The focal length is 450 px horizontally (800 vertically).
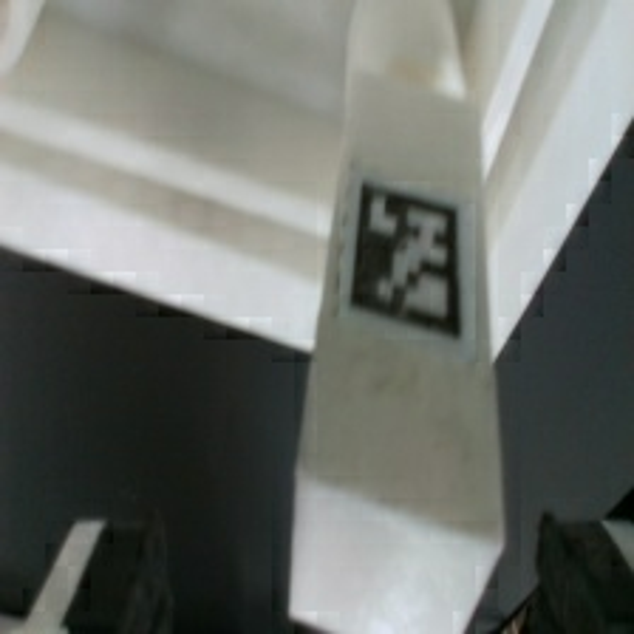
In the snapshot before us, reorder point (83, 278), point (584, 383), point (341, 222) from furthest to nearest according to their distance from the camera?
point (584, 383)
point (83, 278)
point (341, 222)

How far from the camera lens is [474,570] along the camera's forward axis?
0.220 feet

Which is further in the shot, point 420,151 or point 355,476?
point 420,151

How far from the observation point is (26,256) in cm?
18.2

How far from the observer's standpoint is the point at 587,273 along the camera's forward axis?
18.4 centimetres

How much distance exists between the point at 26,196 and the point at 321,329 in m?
0.102

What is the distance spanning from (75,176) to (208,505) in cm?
16.7

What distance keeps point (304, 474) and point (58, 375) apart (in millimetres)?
195

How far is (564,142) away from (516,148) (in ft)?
0.039

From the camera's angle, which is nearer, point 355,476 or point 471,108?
point 355,476

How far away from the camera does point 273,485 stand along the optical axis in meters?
0.258

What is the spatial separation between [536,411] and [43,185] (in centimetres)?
21.6

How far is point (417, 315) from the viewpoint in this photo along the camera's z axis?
7.8cm

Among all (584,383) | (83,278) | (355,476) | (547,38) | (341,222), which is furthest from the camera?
(584,383)

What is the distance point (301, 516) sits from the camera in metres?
0.068

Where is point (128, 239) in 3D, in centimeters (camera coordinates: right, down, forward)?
(-5.8, -1.2, 13.5)

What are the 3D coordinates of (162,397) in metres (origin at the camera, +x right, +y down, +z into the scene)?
(-0.079, 0.024, 0.223)

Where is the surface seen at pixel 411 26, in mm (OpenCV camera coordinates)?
(23, -41, 114)

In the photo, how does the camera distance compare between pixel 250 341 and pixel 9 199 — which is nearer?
pixel 9 199

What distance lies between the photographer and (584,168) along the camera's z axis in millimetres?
126

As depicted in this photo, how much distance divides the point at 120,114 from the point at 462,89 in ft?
0.307

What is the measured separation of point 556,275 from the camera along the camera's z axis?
0.185m

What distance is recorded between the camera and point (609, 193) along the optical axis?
166 millimetres
